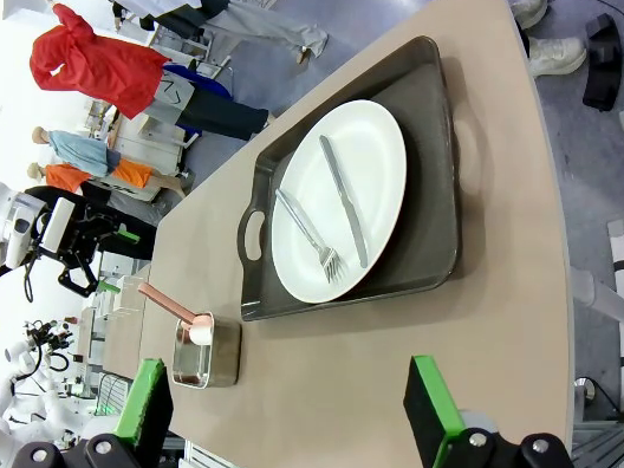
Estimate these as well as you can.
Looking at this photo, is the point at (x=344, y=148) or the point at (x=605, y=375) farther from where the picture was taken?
the point at (x=605, y=375)
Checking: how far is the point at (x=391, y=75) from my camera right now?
49.9 cm
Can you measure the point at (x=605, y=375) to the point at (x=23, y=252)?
133.6 cm
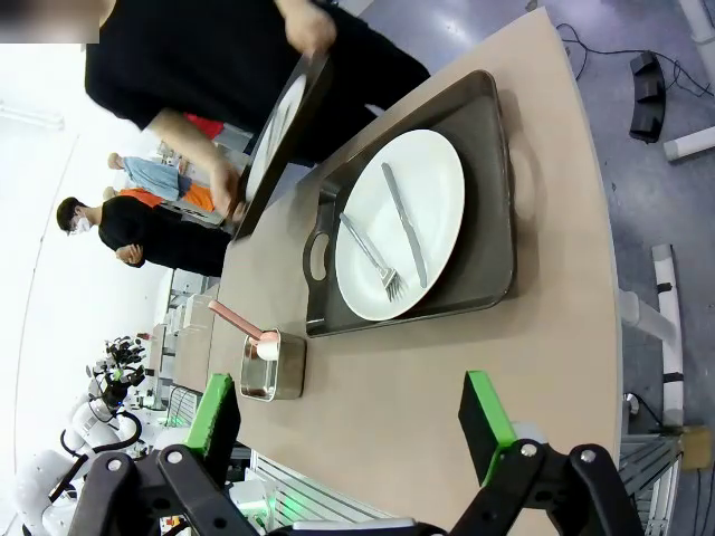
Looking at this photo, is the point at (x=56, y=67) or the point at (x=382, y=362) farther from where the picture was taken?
the point at (x=56, y=67)
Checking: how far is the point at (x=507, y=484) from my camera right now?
8.3 cm
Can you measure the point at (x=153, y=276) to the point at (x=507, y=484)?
564.1 cm
